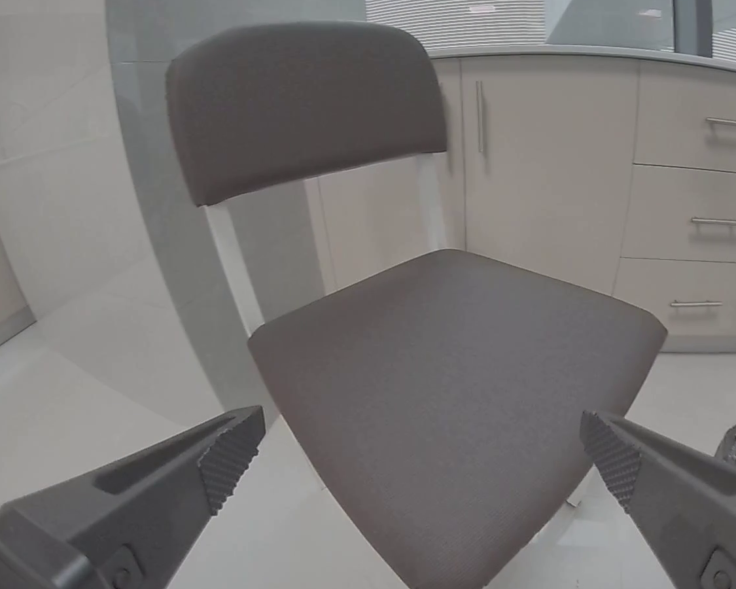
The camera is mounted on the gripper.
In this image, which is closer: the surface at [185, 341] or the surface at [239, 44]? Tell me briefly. Looks like the surface at [239, 44].
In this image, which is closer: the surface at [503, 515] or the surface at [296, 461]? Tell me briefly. Looks like the surface at [503, 515].
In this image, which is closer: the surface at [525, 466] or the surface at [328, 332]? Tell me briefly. Looks like the surface at [525, 466].
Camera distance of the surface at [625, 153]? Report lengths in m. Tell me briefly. I'd estimate 0.544 m.
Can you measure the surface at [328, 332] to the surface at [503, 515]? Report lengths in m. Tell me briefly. Roughly 0.264 m in a straight line.
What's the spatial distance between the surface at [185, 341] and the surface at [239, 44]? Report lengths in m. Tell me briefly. My estimate is 0.491 m.
